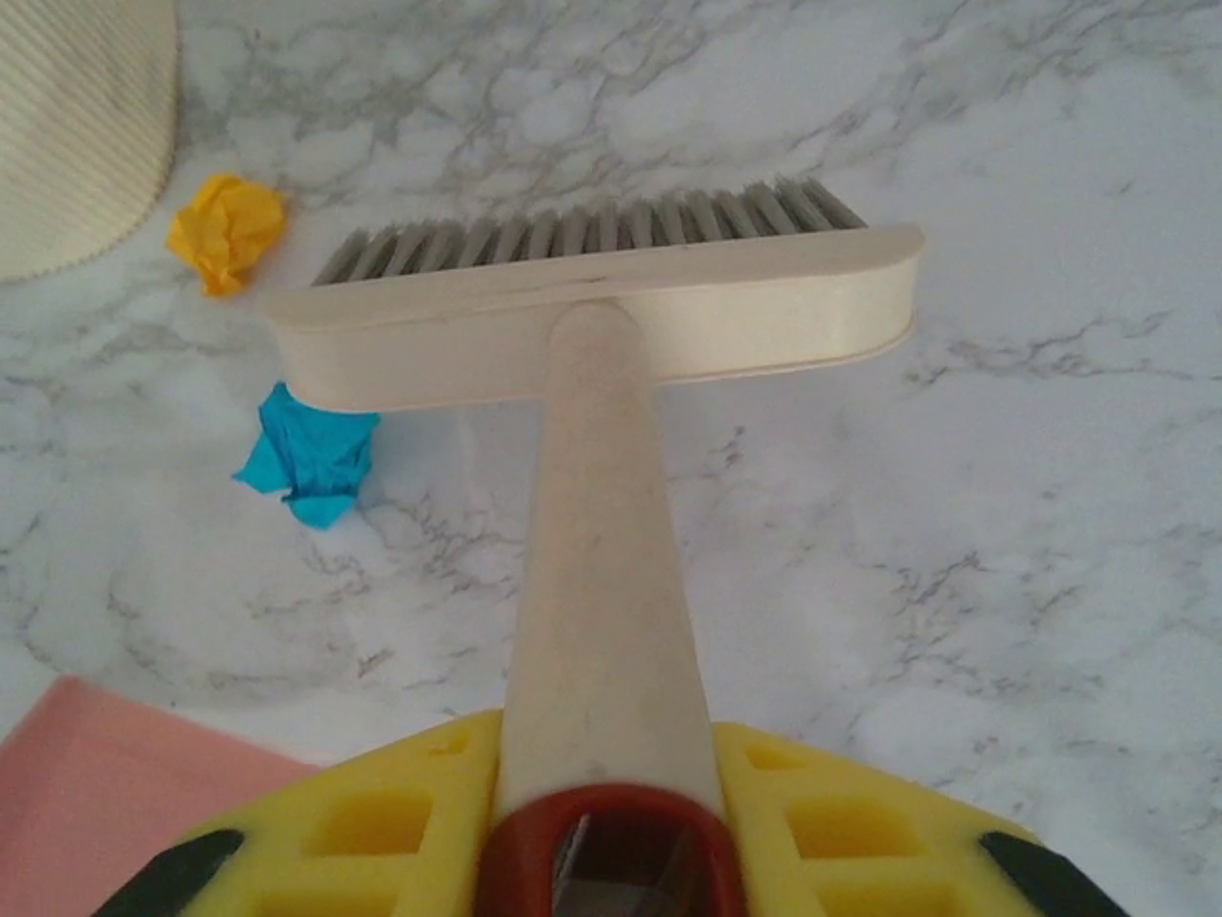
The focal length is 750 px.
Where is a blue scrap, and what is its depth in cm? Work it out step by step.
Location: (306, 455)
Opposite edges: (257, 439), (363, 478)
Size in pixels = sqrt((363 - 257)^2 + (478 - 439)^2) = 113 px
Real size: about 3.8 cm
Distance from the camera = focal length * real size / size in pixels = 750 * 3.8 / 113 = 25.2 cm
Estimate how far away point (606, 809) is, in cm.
6.9
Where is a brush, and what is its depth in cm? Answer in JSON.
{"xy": [592, 325], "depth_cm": 15.1}
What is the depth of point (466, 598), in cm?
27.3
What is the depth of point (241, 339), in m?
0.297
